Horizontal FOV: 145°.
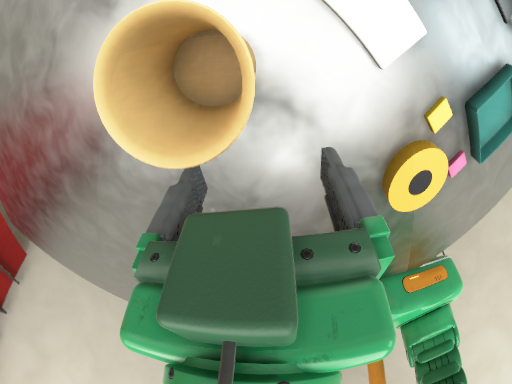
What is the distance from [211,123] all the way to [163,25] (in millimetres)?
73

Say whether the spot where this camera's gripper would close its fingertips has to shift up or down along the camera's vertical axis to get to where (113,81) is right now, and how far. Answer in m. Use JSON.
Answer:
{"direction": "up", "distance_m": 0.040}

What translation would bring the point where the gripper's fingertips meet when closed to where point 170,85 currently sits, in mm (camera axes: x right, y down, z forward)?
(-76, -72, -13)

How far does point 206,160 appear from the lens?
0.311 feet

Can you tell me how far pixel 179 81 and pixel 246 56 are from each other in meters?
0.12

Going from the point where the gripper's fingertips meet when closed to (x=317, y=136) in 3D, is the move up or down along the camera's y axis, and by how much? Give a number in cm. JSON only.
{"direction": "up", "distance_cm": 3.7}

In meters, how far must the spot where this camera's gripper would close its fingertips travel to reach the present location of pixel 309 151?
0.07

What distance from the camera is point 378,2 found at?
9.1 cm

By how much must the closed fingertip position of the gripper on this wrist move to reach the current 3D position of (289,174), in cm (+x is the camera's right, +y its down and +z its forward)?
(3.3, -0.1, 6.3)

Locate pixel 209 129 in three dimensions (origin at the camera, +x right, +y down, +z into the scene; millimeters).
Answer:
(-29, -39, 121)

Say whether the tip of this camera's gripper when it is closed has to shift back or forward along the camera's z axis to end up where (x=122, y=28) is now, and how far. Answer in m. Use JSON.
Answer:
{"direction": "back", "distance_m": 0.104}

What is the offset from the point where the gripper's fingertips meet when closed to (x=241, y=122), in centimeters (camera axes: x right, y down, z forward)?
(-1.0, -1.1, -7.5)

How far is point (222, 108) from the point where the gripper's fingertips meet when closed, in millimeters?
60

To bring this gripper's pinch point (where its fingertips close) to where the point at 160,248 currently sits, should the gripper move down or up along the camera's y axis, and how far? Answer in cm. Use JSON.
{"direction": "down", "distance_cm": 4.2}

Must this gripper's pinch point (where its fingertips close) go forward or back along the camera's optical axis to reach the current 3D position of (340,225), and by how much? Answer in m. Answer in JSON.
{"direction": "back", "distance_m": 0.049}

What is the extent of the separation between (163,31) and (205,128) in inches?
2.77

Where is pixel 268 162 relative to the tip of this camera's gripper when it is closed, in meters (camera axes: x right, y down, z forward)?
(0.010, -0.013, 0.054)

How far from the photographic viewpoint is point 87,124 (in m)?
0.18

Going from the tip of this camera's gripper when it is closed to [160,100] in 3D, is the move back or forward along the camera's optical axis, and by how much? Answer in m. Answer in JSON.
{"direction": "back", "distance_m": 0.030}

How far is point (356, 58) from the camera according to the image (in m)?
0.14
